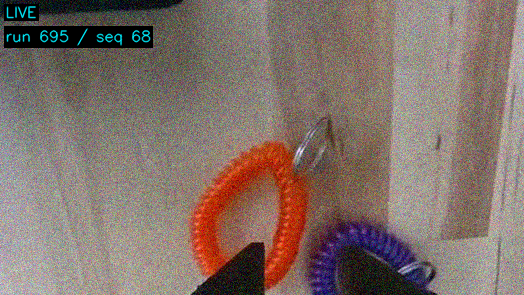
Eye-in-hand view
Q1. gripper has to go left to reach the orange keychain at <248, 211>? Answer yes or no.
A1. yes

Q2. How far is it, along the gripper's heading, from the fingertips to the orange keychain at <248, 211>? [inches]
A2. approximately 1.4 inches

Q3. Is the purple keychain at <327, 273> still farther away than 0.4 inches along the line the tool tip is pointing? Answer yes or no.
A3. yes

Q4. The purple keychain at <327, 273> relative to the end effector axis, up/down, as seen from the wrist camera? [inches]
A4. down 0.8 inches

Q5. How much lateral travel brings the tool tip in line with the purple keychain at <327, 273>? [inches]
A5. right 0.4 inches

